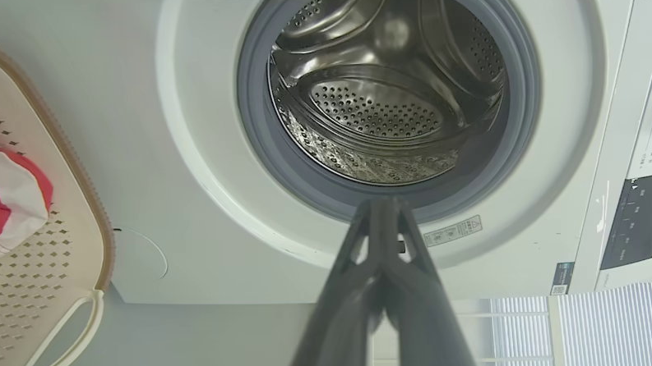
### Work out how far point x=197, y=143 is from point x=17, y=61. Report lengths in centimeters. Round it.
21

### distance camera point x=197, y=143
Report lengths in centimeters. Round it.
54

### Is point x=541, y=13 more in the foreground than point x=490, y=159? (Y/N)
Y

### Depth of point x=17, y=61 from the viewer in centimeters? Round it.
50

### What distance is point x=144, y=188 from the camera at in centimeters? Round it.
58

